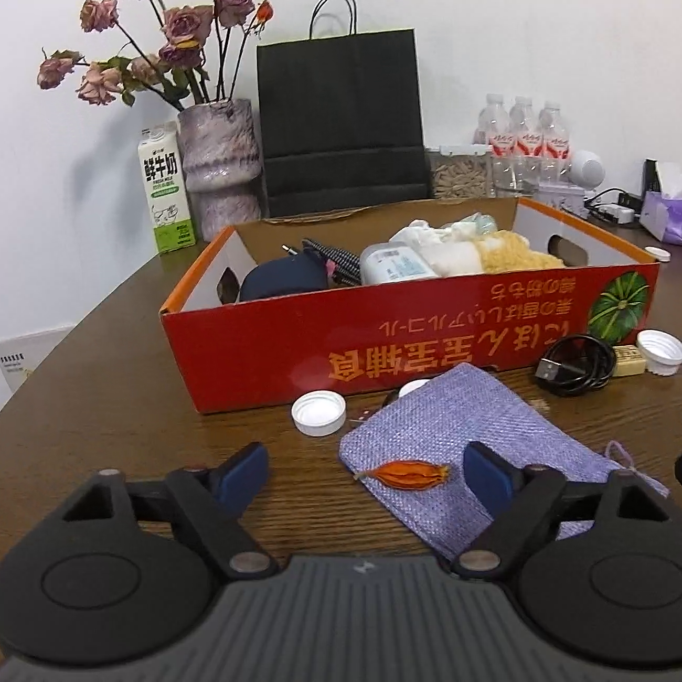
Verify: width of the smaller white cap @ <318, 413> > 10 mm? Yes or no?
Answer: yes
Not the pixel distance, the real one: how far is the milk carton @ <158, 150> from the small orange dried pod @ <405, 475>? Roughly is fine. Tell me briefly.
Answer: 659 mm
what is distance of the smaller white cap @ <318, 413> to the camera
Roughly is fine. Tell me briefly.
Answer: Maybe 215 mm.
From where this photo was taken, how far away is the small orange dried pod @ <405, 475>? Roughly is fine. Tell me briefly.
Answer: About 167 mm from the camera.
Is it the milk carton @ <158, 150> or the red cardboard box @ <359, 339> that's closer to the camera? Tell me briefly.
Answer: It looks like the red cardboard box is nearer.
